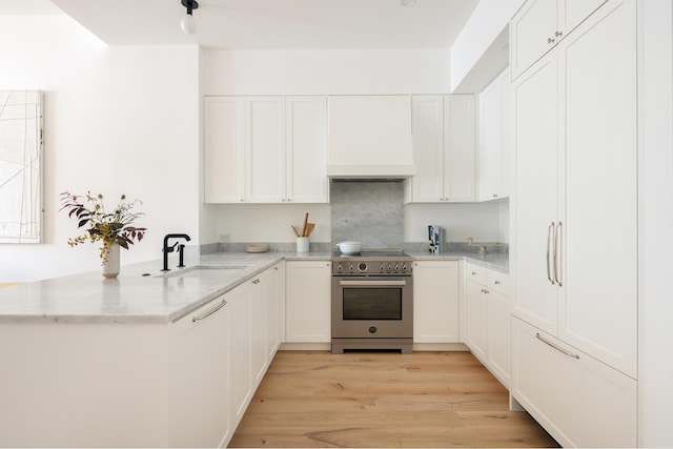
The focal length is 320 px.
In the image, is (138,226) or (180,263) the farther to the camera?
(138,226)

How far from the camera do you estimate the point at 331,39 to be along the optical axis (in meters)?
3.18

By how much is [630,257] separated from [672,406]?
490mm

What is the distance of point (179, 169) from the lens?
3.24m

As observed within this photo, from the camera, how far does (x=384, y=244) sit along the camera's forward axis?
3.66m

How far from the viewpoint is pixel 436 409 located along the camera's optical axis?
2.14 metres

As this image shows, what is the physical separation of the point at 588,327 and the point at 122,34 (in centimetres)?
421

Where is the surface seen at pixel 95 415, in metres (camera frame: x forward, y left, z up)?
(1.06, 0.80, -0.64)

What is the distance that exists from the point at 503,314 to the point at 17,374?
2587 millimetres

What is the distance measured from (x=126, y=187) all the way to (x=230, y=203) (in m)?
1.03

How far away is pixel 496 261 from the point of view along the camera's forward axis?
8.80 feet

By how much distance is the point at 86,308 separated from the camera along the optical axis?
1.14m

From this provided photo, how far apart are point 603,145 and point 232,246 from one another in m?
3.34

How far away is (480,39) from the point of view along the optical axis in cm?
258

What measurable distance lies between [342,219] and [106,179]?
2.49 meters

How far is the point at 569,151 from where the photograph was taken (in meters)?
1.50

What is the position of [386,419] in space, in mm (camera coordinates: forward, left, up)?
(2037, -320, -1245)

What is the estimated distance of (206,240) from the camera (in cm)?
339

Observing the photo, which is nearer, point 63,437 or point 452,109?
point 63,437

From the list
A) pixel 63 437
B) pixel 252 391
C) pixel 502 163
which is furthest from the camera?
pixel 502 163

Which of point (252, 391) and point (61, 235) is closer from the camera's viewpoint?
point (252, 391)

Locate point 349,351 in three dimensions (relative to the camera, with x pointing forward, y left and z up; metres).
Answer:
(3.11, -0.13, -1.24)

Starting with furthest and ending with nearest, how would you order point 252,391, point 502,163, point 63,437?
point 502,163
point 252,391
point 63,437
